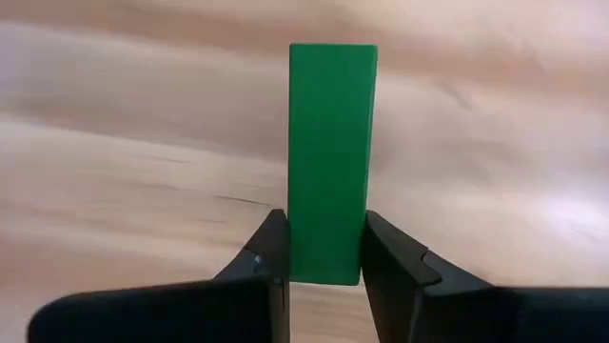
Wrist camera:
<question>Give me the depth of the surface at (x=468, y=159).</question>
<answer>14.1 cm</answer>
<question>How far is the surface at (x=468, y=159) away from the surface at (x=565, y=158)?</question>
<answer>4.3 cm</answer>
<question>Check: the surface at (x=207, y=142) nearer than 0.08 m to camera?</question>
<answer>no</answer>
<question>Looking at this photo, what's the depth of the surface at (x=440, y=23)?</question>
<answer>13.4 cm</answer>
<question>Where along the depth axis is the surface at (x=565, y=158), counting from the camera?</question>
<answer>13.9 cm</answer>
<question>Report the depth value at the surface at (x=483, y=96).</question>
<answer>13.7 cm</answer>
